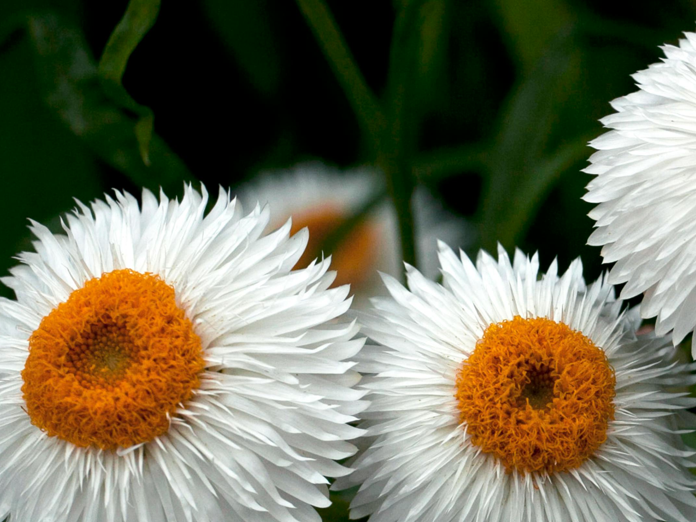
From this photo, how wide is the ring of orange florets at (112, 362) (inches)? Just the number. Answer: 0.8
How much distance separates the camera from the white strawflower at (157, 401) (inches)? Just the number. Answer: 6.4
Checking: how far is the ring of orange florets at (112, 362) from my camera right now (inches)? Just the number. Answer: 6.4
